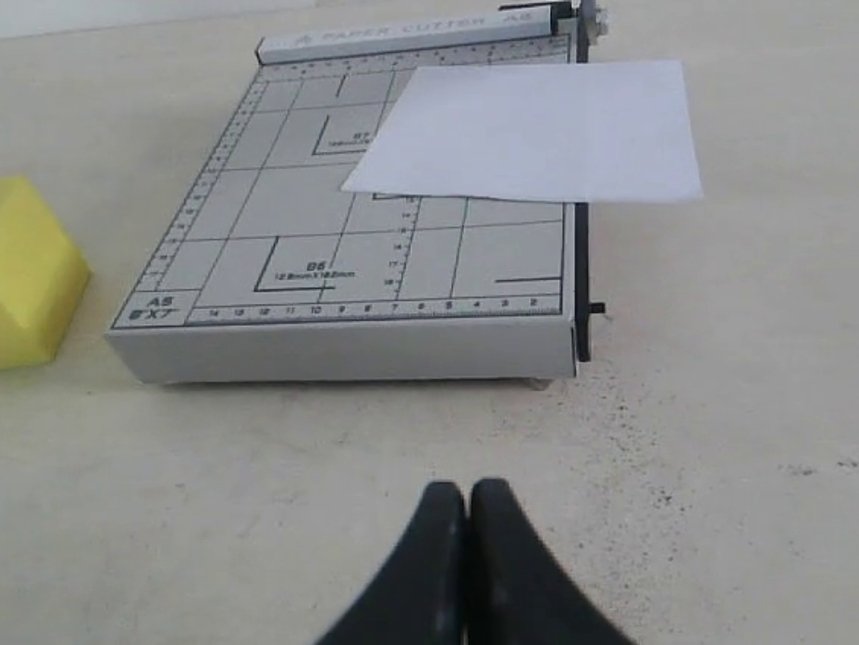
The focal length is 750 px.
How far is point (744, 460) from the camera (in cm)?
24.6
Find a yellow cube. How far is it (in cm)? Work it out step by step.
Position in the image: (38, 274)
Edges: (38, 193), (38, 364)
Size in pixels = 364 - 193 = 171 px
Actual size: about 7.6 cm
Distance from the camera = focal length * actual size / size in pixels = 750 * 7.6 / 171 = 33.3 cm
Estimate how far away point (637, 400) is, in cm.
26.9
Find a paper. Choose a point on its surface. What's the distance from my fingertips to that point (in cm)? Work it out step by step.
Where the fingertips would meet: pixel (466, 531), depth: about 12.0 cm
Paper: pixel (549, 133), depth: about 32.9 cm
Forward = object depth - fingertip depth = 32.9 - 12.0 = 20.9 cm
Right of the fingertips: about 3.5 cm
Down from the fingertips: about -11.9 cm
Distance = sqrt(forward^2 + right^2 + down^2) = sqrt(20.9^2 + 3.5^2 + (-11.9)^2) = 24.3 cm
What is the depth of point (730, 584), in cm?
22.0
